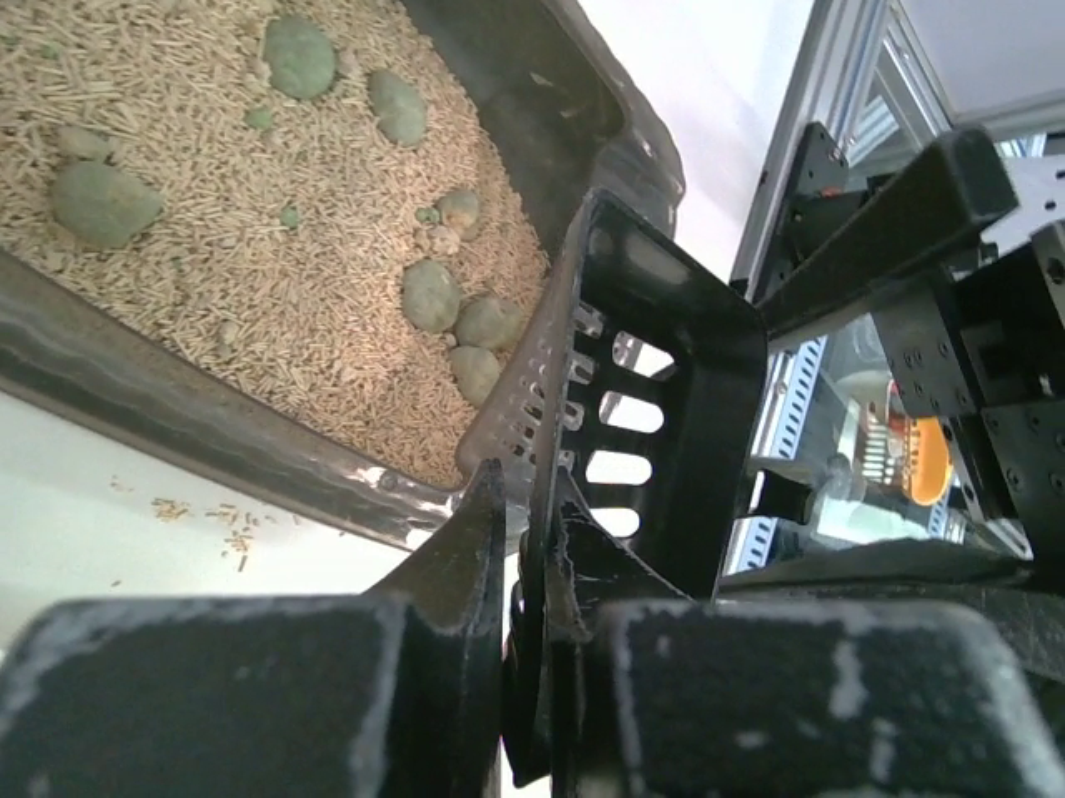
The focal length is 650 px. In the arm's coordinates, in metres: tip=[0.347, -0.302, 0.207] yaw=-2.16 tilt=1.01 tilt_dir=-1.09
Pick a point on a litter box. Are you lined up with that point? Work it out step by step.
Litter box: pixel (568, 120)
Spot straight below the gripper: (353, 443)
Gap right in the picture ≈ 0.151 m
Gap up in the picture ≈ 0.167 m
Picture right, in the arm's axes = (cos(yaw), sin(yaw)) = (cos(-2.16), sin(-2.16)) = (-0.556, -0.831)
Picture up, in the arm's axes = (-sin(yaw), cos(yaw)) = (0.831, -0.556)
Move = gap right · picture right + gap up · picture up = 0.151 · (-0.556, -0.831) + 0.167 · (0.831, -0.556) = (0.055, -0.218) m
Target = tip + move = (0.347, -0.302) + (0.055, -0.218) = (0.402, -0.520) m
Length of the move = √(0.055² + (-0.218)²) = 0.225 m
Lined up (within 0.02 m)? 0.225 ≥ 0.02, so no
